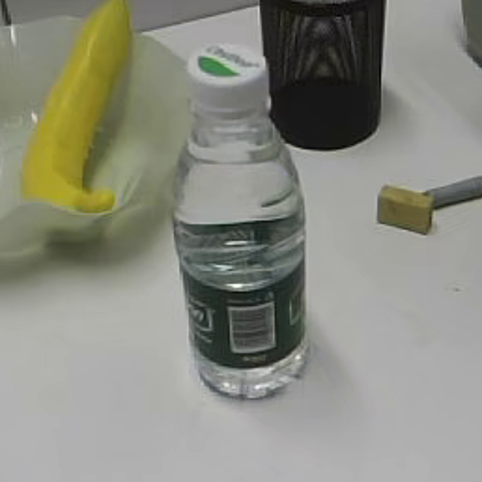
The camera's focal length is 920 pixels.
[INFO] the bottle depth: 37 cm
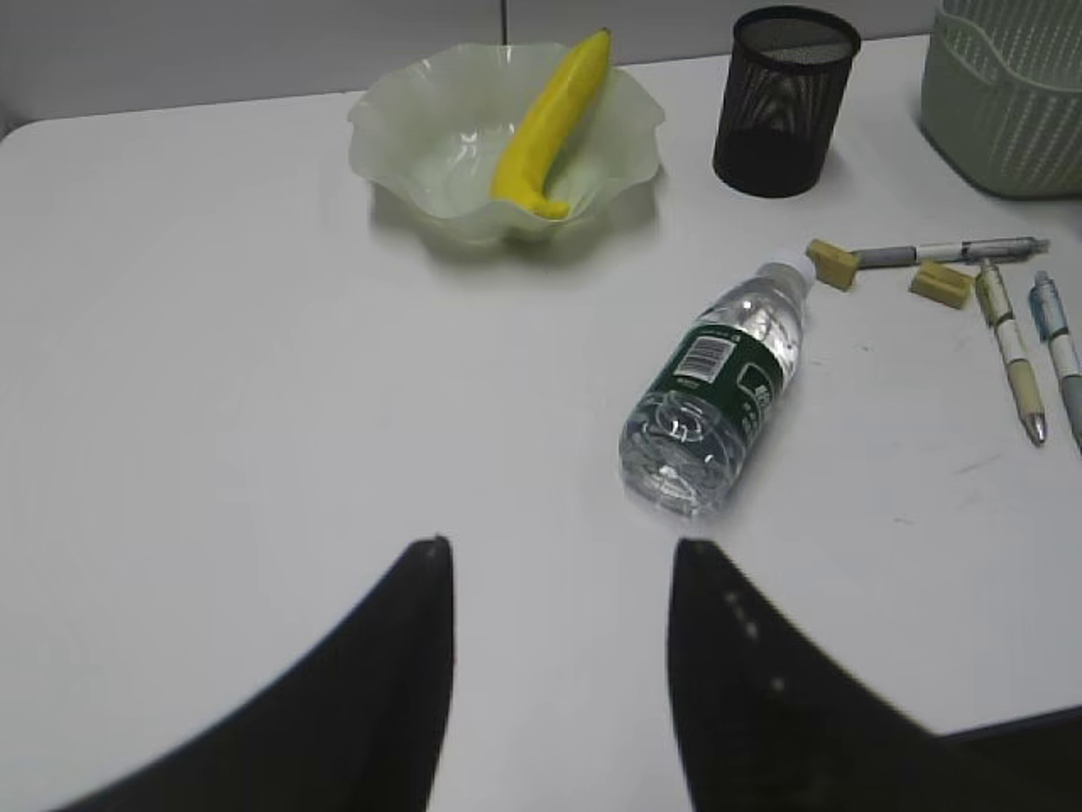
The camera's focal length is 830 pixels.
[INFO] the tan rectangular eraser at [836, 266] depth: 51 cm
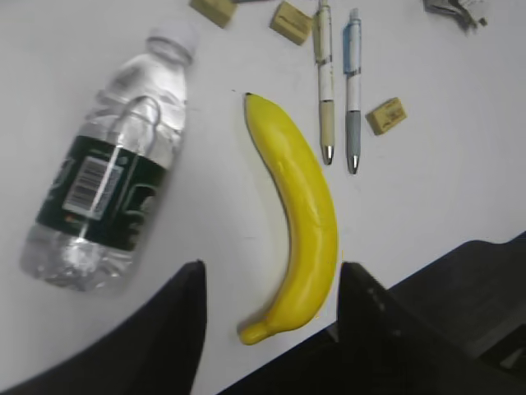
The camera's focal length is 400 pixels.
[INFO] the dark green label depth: 22 cm
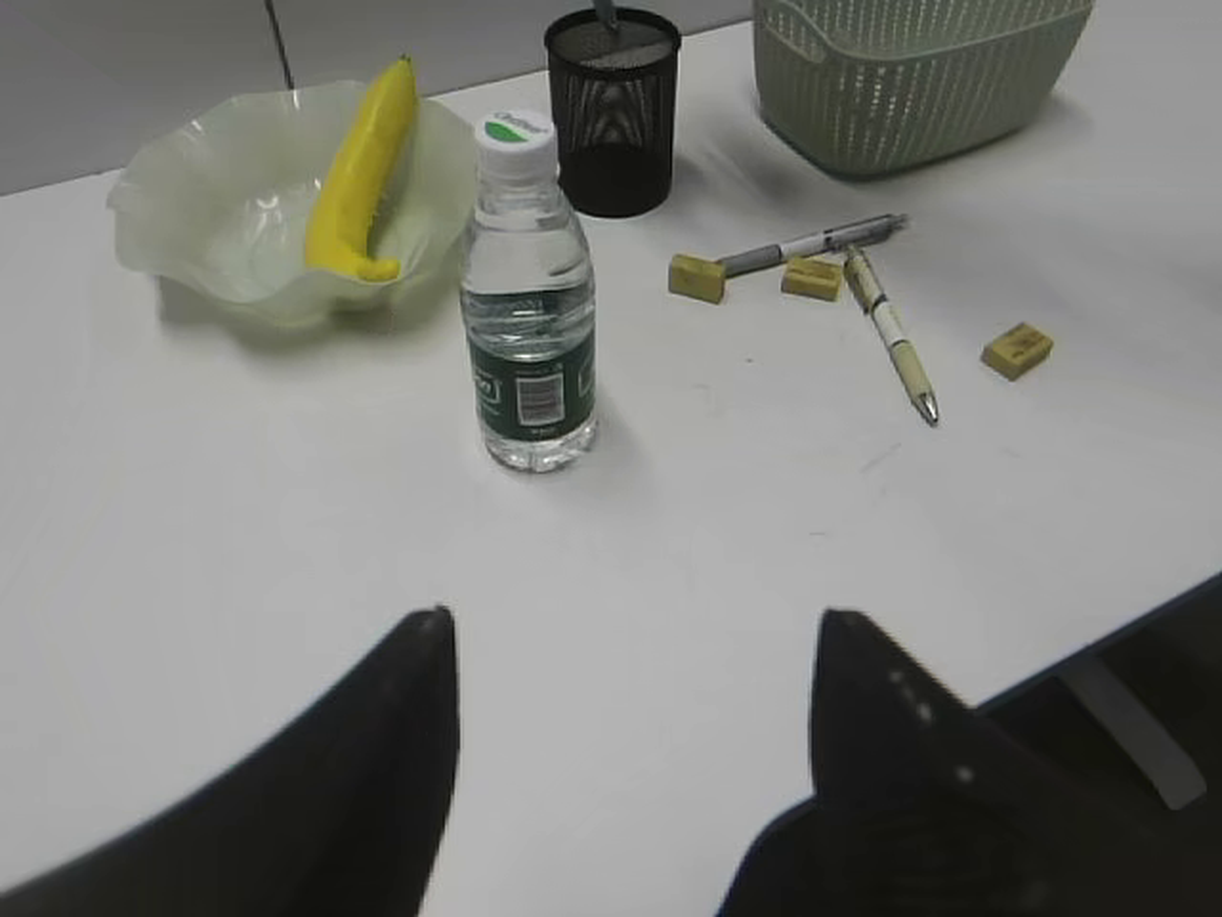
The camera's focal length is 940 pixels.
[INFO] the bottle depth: 37 cm
